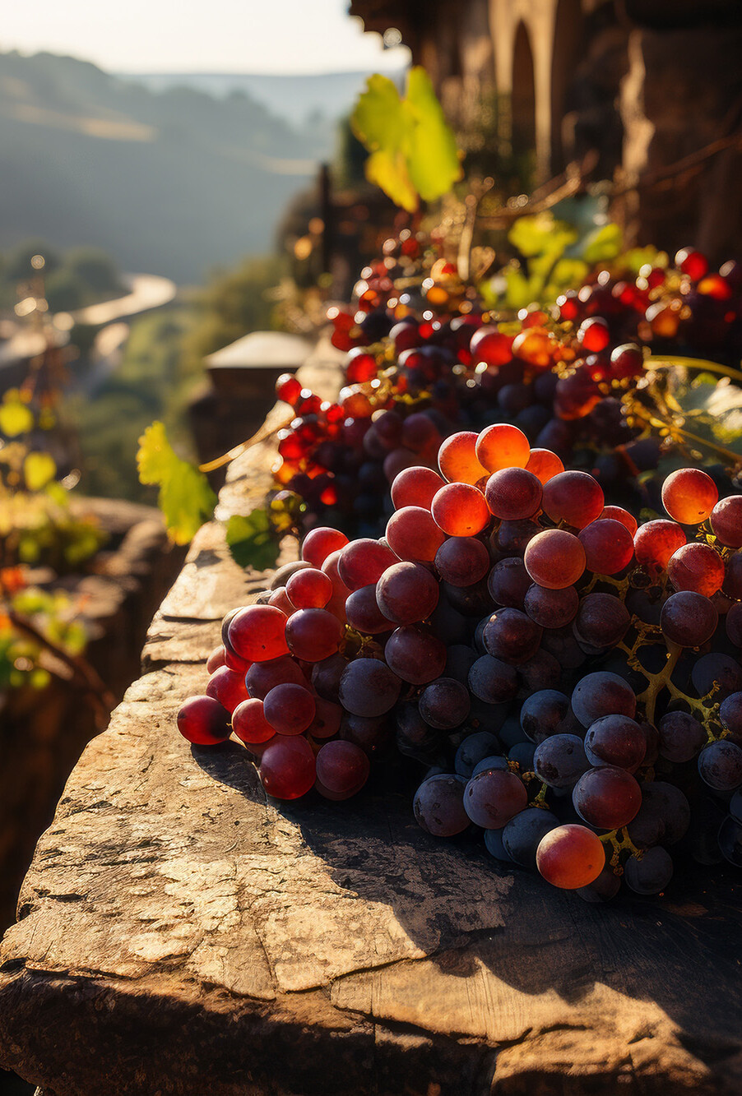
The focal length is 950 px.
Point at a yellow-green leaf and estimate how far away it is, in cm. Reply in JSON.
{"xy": [174, 484], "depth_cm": 46.8}
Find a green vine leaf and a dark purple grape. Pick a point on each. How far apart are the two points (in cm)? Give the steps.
Green vine leaf: pixel (406, 139), depth ~ 55.1 cm
Dark purple grape: pixel (441, 806), depth ~ 31.0 cm
Difference across the image ~ 31.9 cm
Depth difference = 55.1 - 31.0 = 24.1 cm
Total distance = sqrt(difference across the image**2 + depth difference**2) = sqrt(31.9**2 + 24.1**2) = 40.0 cm
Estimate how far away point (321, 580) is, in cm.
34.1
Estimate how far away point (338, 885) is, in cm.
30.3
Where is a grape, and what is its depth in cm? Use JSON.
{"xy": [570, 856], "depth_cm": 27.9}
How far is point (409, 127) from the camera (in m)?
0.549
